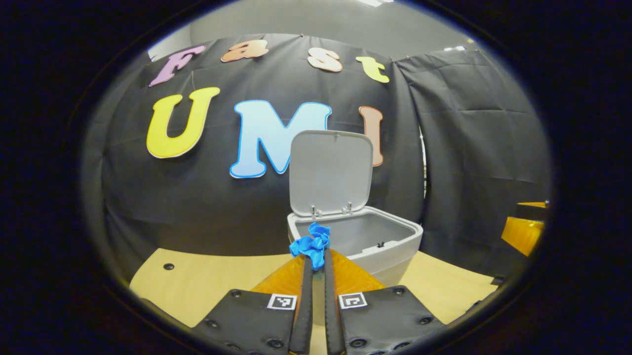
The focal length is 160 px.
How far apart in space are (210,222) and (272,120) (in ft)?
1.611

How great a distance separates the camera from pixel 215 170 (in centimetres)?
47.5

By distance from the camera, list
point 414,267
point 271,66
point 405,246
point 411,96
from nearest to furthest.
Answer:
point 405,246 < point 414,267 < point 271,66 < point 411,96

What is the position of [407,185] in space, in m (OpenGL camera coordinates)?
(0.573, -0.034, -0.863)

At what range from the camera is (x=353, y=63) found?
71.0 centimetres

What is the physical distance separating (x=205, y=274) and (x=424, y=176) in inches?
52.75

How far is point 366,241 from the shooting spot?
383 millimetres

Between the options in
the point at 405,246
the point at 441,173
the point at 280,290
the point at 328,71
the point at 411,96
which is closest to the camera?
the point at 280,290

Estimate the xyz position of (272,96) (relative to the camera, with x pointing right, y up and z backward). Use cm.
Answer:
(-17.5, 39.7, -55.7)

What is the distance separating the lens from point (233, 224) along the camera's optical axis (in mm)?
507

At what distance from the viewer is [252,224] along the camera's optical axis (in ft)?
1.751

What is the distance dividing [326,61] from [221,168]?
848mm

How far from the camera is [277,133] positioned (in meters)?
0.553

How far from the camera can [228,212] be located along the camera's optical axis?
499 millimetres

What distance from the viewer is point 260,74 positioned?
20.96 inches

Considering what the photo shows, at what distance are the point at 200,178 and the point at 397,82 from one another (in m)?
1.399

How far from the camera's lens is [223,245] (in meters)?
0.492

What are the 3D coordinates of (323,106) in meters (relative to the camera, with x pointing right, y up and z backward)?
(0.039, 0.370, -0.625)

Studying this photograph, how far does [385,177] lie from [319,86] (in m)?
0.626

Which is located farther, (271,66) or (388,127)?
(388,127)

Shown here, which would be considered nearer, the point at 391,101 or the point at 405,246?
the point at 405,246

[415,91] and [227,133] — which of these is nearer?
[227,133]

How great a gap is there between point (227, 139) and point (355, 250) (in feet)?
1.941
